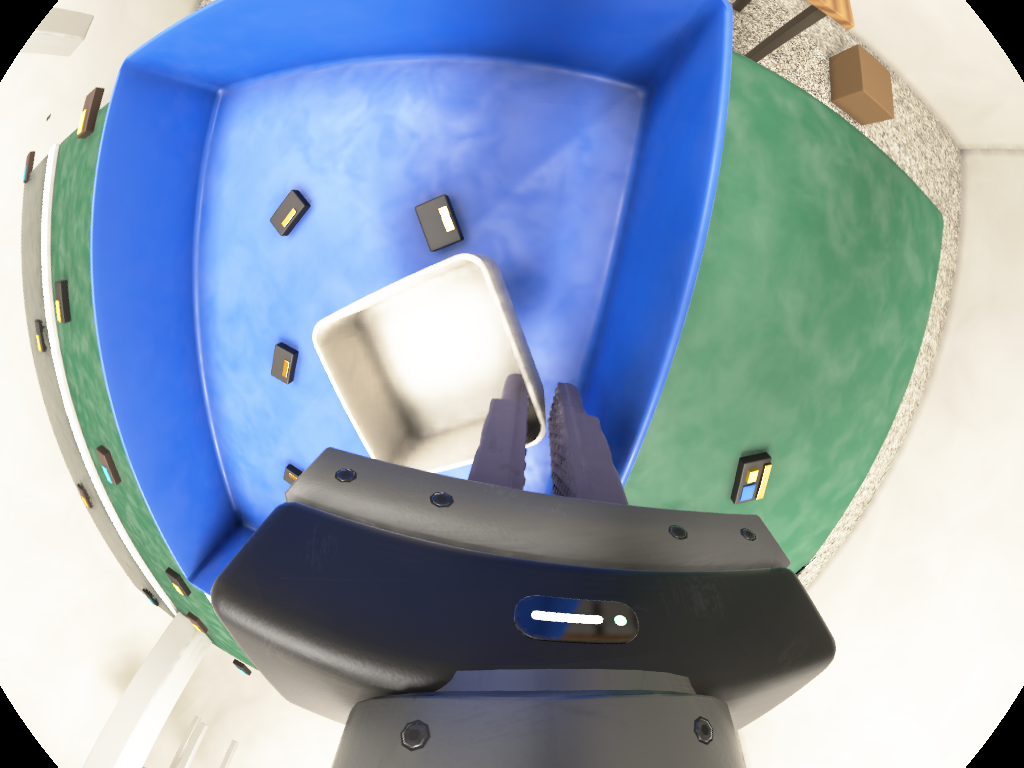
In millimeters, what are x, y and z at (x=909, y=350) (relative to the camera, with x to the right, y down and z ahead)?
(466, -39, 230)

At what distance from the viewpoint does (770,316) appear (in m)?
0.240

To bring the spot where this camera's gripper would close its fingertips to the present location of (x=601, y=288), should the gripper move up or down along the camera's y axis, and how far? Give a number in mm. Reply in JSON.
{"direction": "up", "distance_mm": 75}

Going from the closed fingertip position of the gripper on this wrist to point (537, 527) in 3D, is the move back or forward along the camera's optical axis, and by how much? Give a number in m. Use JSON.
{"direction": "back", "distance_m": 0.121}

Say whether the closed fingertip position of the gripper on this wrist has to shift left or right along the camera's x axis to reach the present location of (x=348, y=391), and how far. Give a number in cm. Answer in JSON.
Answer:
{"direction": "left", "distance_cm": 9.5}

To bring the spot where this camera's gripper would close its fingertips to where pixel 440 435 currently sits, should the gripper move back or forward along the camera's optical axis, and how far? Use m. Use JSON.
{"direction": "forward", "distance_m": 0.023}

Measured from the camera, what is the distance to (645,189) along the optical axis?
0.180 meters

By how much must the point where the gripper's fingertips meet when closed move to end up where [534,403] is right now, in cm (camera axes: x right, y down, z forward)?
(-0.4, 0.0, -3.0)

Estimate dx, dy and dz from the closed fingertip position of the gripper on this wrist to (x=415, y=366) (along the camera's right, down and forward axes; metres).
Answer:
(-0.070, -0.018, 0.017)

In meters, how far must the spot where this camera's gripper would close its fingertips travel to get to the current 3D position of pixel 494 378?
0.031

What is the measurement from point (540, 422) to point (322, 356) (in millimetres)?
107

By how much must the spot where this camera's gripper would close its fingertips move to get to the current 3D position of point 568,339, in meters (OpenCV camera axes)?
(0.027, -0.041, 0.071)

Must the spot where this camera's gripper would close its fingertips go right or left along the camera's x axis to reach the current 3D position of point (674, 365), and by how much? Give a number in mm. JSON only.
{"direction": "right", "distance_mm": 114}

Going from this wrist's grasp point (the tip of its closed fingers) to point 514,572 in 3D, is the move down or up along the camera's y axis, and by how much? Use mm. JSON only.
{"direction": "down", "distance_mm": 22}

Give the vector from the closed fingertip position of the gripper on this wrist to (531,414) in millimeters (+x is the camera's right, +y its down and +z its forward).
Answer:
(-4, 8, 4)

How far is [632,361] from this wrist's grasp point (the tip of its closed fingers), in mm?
52

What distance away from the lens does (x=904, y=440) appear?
1020 millimetres

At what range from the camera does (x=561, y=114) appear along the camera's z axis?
0.644ft

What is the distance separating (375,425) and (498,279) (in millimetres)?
99

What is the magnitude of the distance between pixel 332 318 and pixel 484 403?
0.322ft
